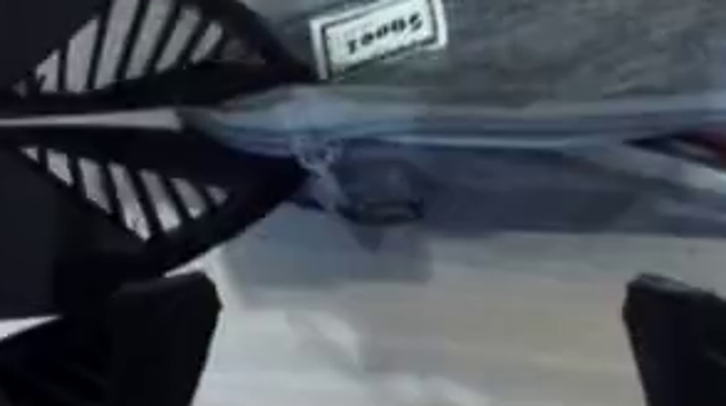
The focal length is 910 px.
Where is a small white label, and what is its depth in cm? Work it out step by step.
Location: (385, 28)
Edge pixels: (314, 47), (441, 13)
Size in pixels = sqrt((441 - 314)**2 + (47 - 13)**2) = 131 px
Physical size ~ 3.6 cm
Distance from the camera = focal length * physical size / size in pixels = 910 * 3.6 / 131 = 25.0 cm
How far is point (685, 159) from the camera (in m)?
0.199
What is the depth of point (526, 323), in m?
0.312
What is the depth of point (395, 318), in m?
0.314
